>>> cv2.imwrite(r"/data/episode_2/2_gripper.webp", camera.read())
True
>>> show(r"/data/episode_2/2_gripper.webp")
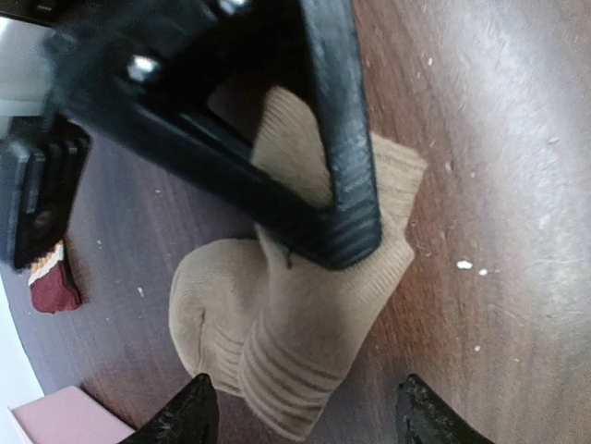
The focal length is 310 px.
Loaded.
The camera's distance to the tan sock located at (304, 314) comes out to seventy-nine millimetres.
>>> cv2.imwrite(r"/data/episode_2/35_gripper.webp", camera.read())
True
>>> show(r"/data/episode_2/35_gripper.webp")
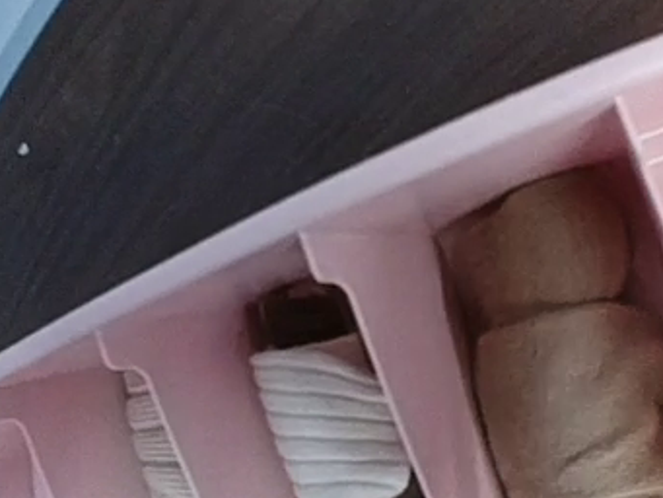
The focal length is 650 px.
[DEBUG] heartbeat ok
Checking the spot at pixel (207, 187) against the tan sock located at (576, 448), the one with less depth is the tan sock located at (576, 448).
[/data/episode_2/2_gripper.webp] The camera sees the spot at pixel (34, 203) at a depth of seventy-six millimetres.
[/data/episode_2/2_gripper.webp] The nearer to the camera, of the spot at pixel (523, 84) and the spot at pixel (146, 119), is the spot at pixel (146, 119).
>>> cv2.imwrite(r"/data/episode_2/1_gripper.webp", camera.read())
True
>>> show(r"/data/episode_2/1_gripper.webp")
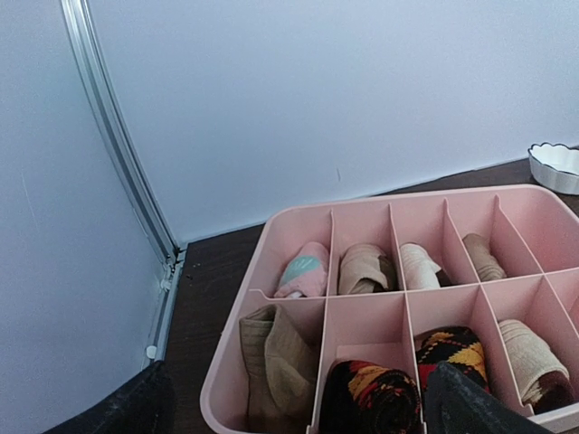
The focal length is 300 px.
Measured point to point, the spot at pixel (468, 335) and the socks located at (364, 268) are one hundred ten millimetres apart.
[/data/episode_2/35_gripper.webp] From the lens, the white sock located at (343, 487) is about one hundred fifty-five millimetres away.
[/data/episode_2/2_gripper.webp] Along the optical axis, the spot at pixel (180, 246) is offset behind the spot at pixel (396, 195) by sixty-five millimetres.
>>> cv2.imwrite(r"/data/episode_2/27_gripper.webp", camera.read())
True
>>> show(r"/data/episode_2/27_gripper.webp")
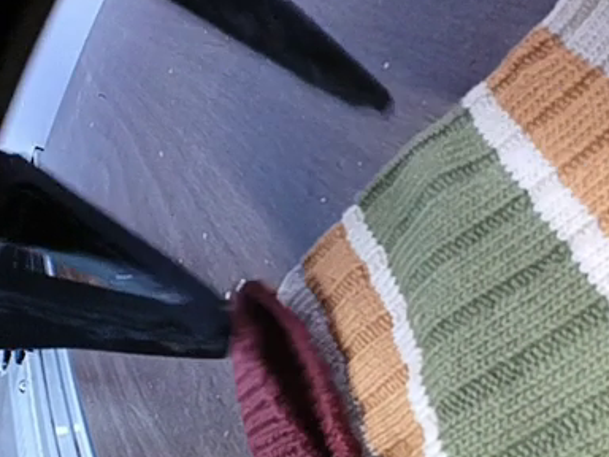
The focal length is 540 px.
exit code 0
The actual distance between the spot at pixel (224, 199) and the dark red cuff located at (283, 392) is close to eighty-three millimetres.
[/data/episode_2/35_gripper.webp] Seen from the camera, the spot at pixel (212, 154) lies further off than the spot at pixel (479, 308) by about sixty-eight millimetres.
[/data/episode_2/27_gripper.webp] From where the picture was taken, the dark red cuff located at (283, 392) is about one hundred seven millimetres away.
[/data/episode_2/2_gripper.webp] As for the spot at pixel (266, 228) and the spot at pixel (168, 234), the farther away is the spot at pixel (168, 234).
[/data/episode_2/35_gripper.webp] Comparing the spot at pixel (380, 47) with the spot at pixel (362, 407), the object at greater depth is the spot at pixel (380, 47).
